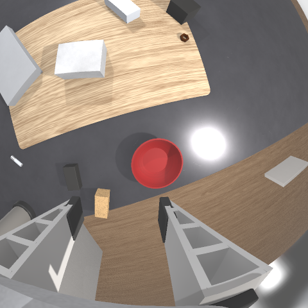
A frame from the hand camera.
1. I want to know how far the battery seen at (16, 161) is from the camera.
29.3 cm
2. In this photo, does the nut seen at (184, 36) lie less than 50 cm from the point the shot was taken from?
yes
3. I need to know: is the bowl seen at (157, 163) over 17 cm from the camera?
yes
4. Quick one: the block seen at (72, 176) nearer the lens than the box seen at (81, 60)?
no
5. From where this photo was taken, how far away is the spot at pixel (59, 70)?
22.7 cm
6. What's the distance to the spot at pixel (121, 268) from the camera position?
162.5 cm
